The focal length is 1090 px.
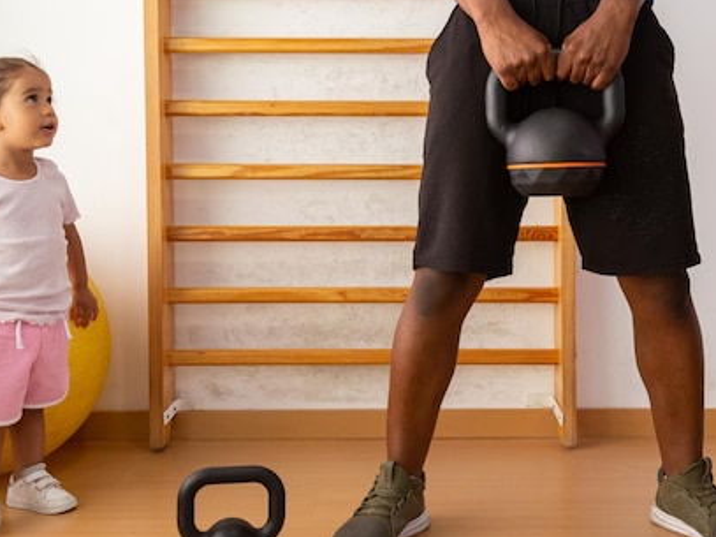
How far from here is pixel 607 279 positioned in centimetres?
289

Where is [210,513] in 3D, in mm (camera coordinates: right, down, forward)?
(-298, 493, 2211)

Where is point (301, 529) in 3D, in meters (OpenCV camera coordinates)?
(-0.11, 0.50, 2.11)

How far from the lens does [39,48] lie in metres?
2.85

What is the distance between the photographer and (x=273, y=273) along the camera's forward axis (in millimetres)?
2898

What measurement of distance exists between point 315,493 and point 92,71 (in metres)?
1.27

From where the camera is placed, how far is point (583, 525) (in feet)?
6.96

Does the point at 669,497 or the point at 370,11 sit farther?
the point at 370,11

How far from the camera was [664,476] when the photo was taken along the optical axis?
2.07 metres

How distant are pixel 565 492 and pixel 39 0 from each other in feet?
5.93

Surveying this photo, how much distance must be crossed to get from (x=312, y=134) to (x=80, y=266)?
0.76m

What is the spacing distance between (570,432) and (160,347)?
1.06 meters

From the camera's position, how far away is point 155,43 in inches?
107

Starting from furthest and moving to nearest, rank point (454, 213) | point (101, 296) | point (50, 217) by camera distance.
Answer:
1. point (101, 296)
2. point (50, 217)
3. point (454, 213)

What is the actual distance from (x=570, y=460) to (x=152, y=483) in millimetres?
996

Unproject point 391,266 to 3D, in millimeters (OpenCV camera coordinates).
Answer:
(89, -5, 2902)

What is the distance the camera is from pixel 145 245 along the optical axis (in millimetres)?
2879

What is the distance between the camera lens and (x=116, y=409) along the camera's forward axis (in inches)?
114

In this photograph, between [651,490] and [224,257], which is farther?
[224,257]

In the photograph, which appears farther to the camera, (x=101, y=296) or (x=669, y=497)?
(x=101, y=296)

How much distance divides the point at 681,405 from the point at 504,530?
41cm

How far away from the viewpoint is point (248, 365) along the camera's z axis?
282 centimetres

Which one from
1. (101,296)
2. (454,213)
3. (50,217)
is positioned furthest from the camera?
(101,296)
